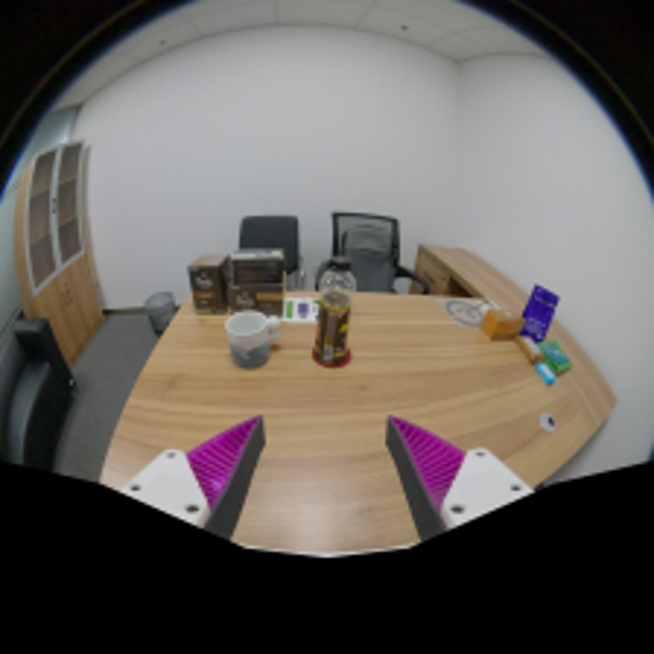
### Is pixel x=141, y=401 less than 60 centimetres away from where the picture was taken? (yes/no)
yes

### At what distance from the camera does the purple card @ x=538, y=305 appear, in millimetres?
656 millimetres

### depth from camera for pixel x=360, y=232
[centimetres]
135.7 centimetres

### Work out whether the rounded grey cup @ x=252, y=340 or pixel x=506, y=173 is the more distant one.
pixel x=506, y=173

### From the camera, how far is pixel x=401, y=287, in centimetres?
215.0 centimetres

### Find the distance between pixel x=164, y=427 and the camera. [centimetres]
36.7 centimetres

